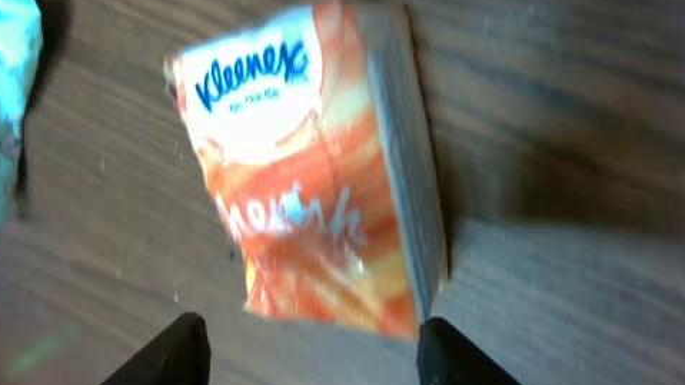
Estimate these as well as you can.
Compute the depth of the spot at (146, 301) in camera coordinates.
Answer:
193 mm
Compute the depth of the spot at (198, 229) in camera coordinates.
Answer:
161 mm
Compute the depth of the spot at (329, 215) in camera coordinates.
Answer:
95 mm
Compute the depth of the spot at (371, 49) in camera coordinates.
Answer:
87 mm
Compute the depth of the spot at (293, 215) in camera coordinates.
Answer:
97 mm
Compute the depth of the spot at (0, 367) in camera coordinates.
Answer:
301 mm
